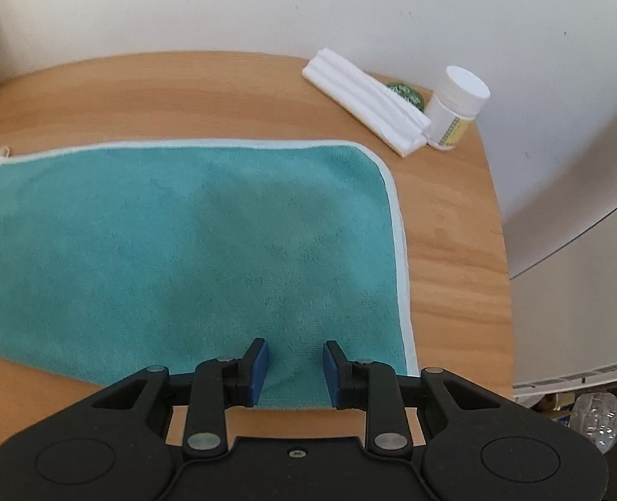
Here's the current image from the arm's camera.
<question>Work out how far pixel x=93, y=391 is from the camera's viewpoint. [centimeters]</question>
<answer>13.8 cm</answer>
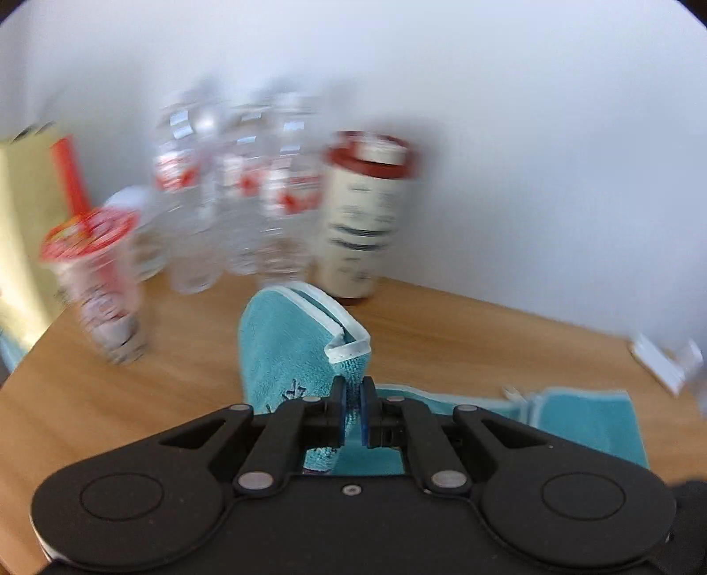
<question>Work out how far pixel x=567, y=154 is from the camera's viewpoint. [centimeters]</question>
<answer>30.6 cm</answer>
